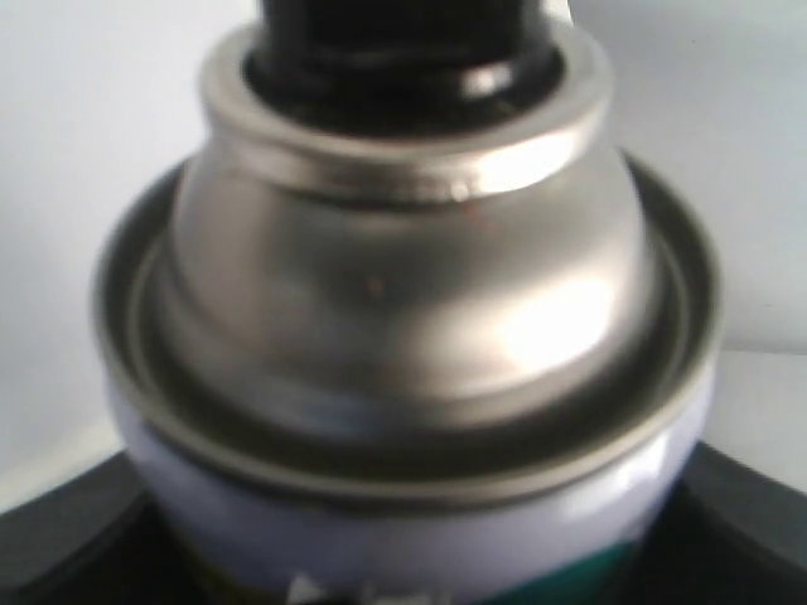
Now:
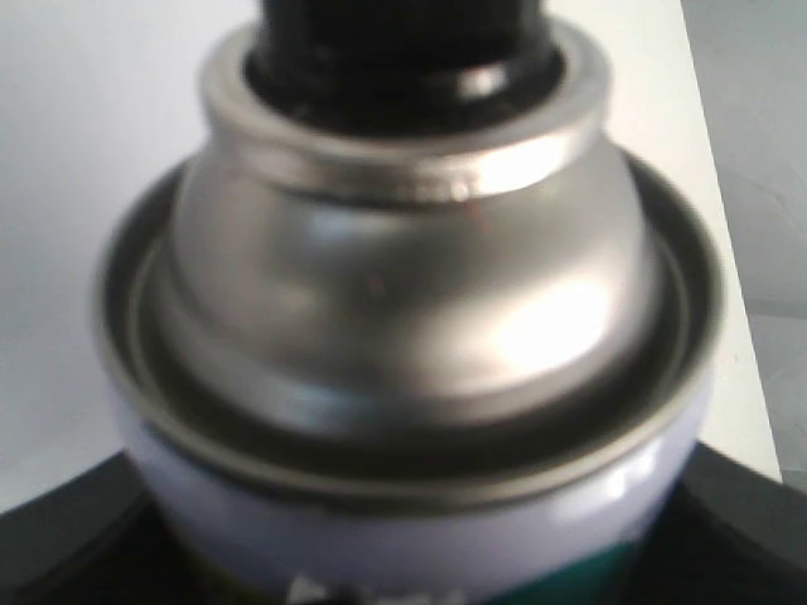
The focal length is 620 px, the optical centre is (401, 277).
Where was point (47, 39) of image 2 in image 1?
[25, 75]
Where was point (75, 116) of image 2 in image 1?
[45, 137]
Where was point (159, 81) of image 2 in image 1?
[117, 112]
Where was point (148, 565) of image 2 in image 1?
on the gripper
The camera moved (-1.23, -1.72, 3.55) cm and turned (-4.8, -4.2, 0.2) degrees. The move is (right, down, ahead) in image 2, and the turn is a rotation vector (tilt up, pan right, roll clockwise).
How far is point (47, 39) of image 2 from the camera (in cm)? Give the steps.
Match in image 1: (25, 75)
Lens distortion: small
With the camera's turn undone = (25, 75) rotated by (4.8, 4.2, -0.2) degrees = (74, 27)
Parallax in x = 74 − 47 = 27 px
Pixels from centre = 74 − 401 = -327 px
Depth = (focal length × move right − pixels from centre × move ahead) / parallax = (620 × (-1.23) − (-327) × 3.55) / 27 = (-762.6 − (-1160.85)) / 27 = 398.25 / 27 = 14.8 cm
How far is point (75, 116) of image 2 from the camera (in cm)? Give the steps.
Match in image 1: (45, 137)
Lens distortion: small
With the camera's turn undone = (45, 137) rotated by (4.8, 4.2, -0.2) degrees = (96, 89)
Parallax in y = 89 − 116 = -27 px
Pixels from centre = 89 − 277 = -188 px
Depth = (focal length × move down − pixels from centre × move ahead) / parallax = (620 × (-1.72) − (-188) × 3.55) / (-27) = (-1066.4 − (-667.4)) / (-27) = -399 / (-27) = 14.8 cm
